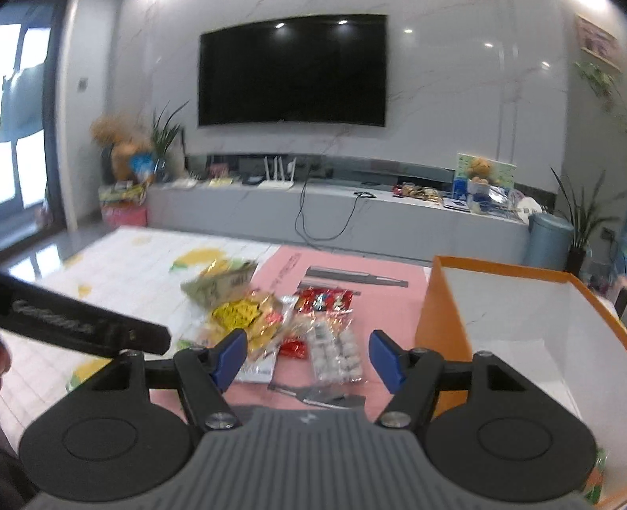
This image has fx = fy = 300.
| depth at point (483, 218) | 4.4 feet |
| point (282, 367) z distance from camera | 1.0 feet |
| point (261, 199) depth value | 5.4 feet |
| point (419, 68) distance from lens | 4.4 feet |
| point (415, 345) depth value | 1.1 feet |
